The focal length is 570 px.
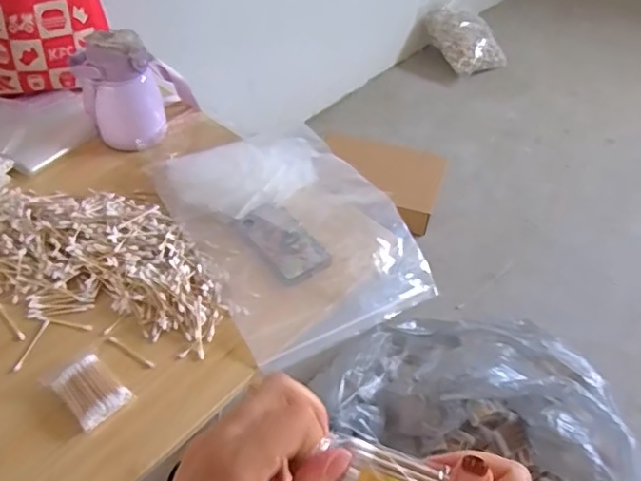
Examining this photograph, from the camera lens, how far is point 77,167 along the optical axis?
86.4 cm

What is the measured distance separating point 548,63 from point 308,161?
4.934ft

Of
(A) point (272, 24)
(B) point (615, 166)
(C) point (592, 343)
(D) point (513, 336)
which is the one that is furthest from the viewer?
(B) point (615, 166)

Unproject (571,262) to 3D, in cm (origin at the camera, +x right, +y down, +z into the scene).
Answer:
(67.1, 6.0, 152.4)

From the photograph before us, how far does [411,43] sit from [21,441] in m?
1.80

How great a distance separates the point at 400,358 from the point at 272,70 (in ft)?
2.87

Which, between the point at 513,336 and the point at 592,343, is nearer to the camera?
the point at 513,336

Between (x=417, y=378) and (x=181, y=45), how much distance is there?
998 millimetres

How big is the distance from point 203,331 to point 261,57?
1077 millimetres

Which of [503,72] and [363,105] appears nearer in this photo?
[363,105]

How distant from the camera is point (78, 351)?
25.81 inches

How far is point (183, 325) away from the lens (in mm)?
675

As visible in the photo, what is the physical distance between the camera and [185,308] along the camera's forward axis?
677 millimetres

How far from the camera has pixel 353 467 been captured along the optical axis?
28.6 centimetres

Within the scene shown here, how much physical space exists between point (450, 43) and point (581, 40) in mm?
559

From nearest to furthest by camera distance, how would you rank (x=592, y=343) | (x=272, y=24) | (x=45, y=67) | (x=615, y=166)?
(x=45, y=67) → (x=592, y=343) → (x=272, y=24) → (x=615, y=166)

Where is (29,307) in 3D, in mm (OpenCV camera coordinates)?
(-350, 81, 686)

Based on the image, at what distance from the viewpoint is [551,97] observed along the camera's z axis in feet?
6.12

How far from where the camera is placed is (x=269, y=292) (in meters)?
0.71

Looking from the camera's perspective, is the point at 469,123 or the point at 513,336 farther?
the point at 469,123

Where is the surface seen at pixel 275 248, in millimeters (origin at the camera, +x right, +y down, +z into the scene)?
(-60, 11, 751)

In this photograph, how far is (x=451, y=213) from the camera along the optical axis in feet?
5.13

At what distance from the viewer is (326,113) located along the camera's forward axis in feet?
5.78
